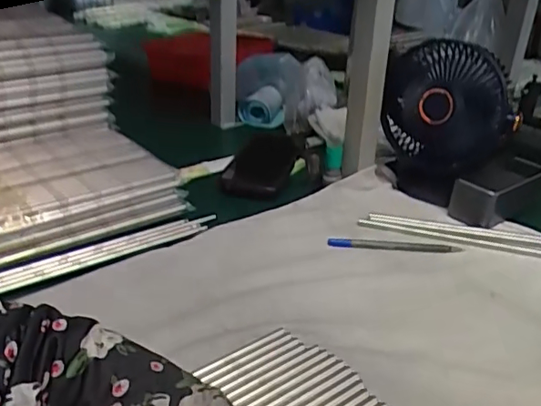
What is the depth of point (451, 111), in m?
0.612
